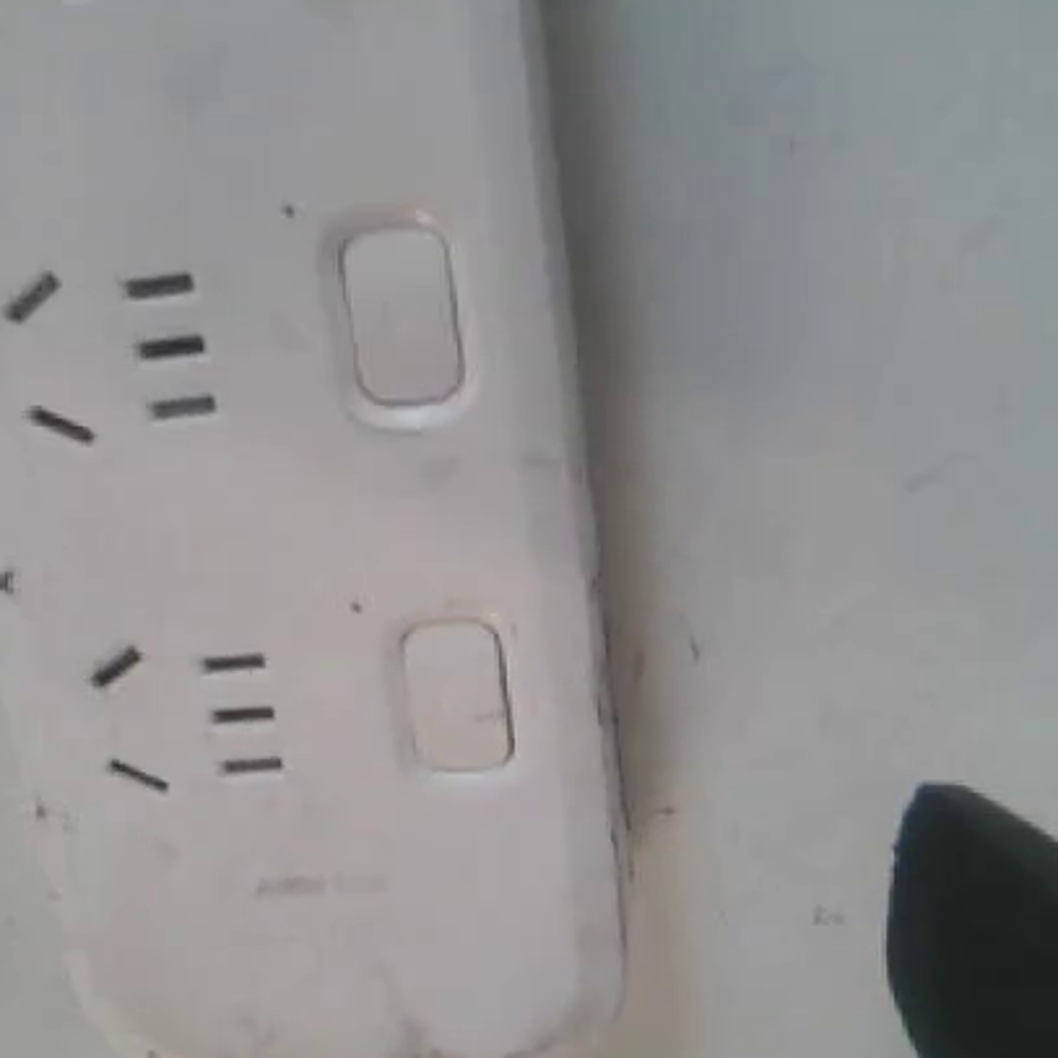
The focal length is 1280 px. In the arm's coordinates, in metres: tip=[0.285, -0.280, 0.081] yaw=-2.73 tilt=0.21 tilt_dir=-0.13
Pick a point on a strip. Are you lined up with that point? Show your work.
Strip: pixel (269, 570)
Spot straight below the gripper: (443, 773)
Gap right in the image ~ -0.018 m
Gap up in the image ~ 0.023 m
Image right, in the arm's axes = (cos(yaw), sin(yaw)) = (cos(-2.73), sin(-2.73)) = (-0.916, -0.400)
Image up, in the arm's axes = (-sin(yaw), cos(yaw)) = (0.400, -0.916)
Move = gap right * image right + gap up * image up = -0.018 * (-0.916, -0.400) + 0.023 * (0.400, -0.916) = (0.026, -0.014) m
New position = tip + move = (0.285, -0.280) + (0.026, -0.014) = (0.311, -0.294) m
Distance to move = sqrt(0.026**2 + (-0.014)**2) = 0.030 m
Lined up (within 0.02 m)? 0.030 >= 0.02, so no
